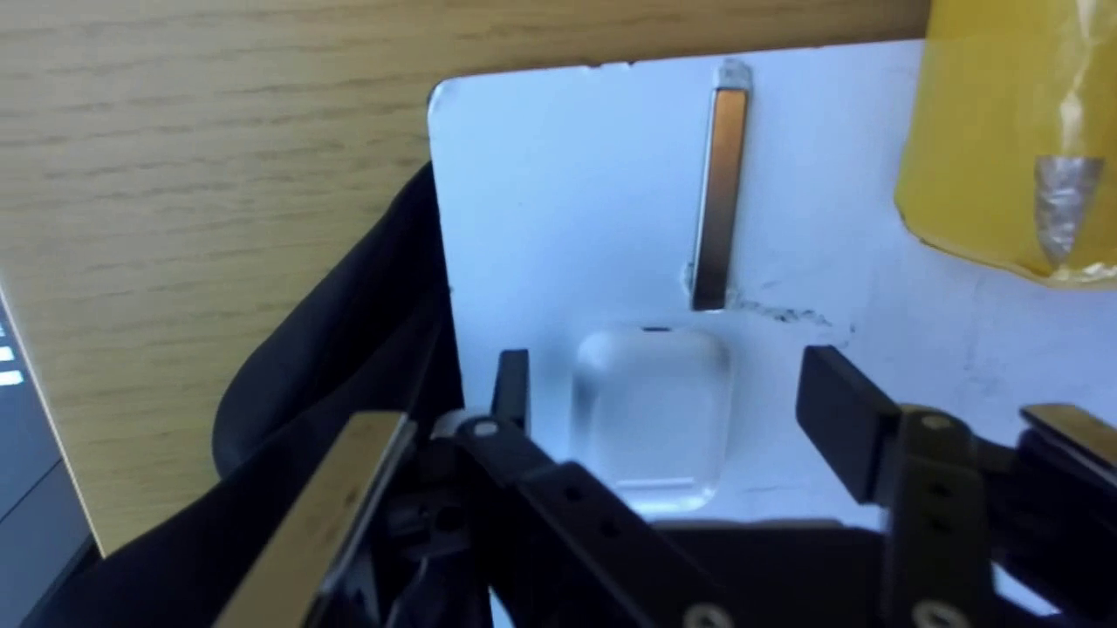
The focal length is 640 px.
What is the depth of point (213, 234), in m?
0.167
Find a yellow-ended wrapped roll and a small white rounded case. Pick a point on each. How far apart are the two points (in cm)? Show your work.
Yellow-ended wrapped roll: pixel (1003, 148), depth ≈ 13.7 cm
Small white rounded case: pixel (654, 419), depth ≈ 17.2 cm
Difference across the image ≈ 9.4 cm
Depth difference = 17.2 − 13.7 = 3.5 cm
Distance = √(difference across the image² + depth difference²) = √(9.4² + 3.5²) = 10.0 cm
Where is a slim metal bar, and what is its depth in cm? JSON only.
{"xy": [721, 196], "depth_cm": 16.7}
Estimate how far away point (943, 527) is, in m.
0.088
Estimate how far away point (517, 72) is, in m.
0.153
